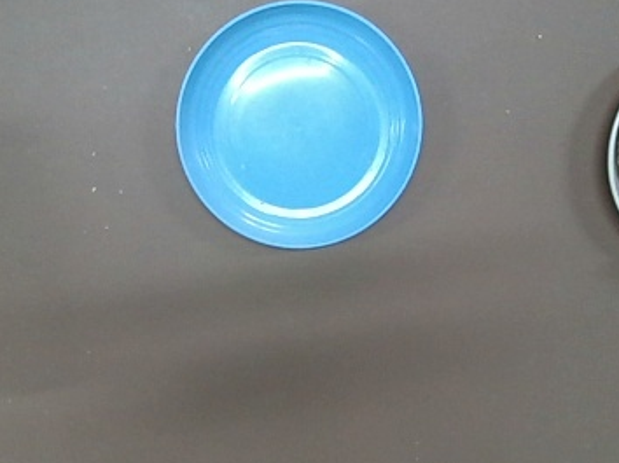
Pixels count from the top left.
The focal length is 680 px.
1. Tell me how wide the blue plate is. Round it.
About 8 inches across.
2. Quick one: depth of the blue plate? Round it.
Roughly 22 inches from the viewpoint.
